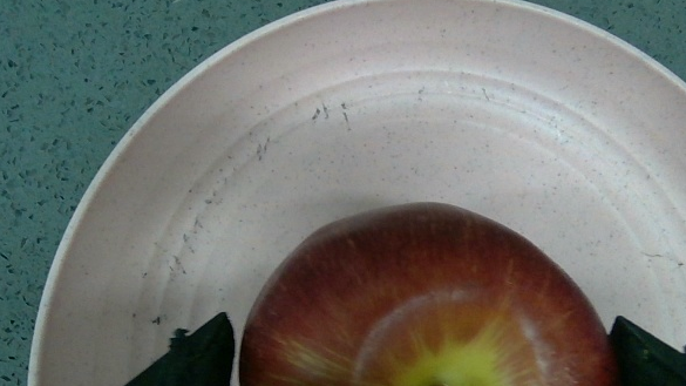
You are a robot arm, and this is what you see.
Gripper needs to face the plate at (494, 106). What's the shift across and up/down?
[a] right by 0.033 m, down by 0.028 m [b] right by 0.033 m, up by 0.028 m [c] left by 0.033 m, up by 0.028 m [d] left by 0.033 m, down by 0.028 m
[b]

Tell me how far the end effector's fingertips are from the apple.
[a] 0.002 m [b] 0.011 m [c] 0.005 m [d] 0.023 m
[d]

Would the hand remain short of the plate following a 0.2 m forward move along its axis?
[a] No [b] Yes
[a]

